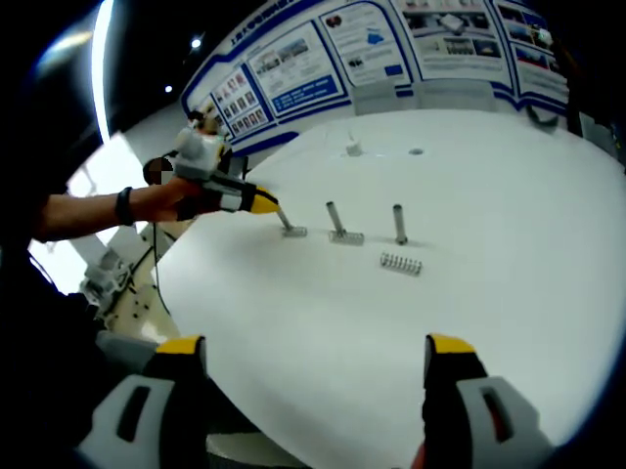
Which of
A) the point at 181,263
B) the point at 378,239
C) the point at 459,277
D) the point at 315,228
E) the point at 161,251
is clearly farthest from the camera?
the point at 161,251

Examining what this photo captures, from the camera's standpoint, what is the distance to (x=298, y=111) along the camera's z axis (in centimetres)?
227.8

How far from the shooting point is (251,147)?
3.203m

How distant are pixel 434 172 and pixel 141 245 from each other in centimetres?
470.2

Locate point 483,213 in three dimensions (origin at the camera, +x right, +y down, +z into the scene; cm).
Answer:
(24.9, -4.3, 22.9)

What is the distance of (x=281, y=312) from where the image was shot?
25.1 cm

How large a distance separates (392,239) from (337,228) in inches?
3.29

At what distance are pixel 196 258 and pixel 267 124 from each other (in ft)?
9.496

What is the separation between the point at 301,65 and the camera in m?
1.714

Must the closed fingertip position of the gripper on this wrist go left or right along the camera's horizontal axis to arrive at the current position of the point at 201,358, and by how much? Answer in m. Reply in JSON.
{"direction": "left", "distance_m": 0.063}

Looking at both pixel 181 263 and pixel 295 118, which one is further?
pixel 295 118

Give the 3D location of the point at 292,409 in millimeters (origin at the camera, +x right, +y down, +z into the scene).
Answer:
(-23, 166, 153)

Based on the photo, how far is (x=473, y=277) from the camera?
17.9 centimetres

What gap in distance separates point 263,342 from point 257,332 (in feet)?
0.061

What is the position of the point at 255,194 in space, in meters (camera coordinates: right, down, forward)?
(-0.097, -0.076, 0.313)

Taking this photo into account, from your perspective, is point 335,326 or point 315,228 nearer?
point 335,326

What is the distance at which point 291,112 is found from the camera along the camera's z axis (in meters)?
2.338

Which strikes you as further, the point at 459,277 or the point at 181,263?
the point at 181,263

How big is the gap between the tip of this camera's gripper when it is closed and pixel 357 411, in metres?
0.096

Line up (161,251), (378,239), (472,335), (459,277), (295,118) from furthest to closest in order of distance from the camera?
1. (295,118)
2. (161,251)
3. (378,239)
4. (459,277)
5. (472,335)

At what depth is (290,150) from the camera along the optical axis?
827 millimetres

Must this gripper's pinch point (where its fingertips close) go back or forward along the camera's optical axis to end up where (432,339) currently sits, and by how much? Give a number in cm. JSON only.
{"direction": "back", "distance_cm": 3.8}

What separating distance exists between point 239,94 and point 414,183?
326.6 centimetres

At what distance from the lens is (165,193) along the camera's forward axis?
23.4 cm

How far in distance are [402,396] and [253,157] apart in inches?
152.46

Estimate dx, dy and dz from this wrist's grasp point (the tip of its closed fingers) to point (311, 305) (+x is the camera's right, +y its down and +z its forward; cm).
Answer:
(-1.0, 1.5, 11.7)

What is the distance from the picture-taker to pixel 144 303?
189.6 cm
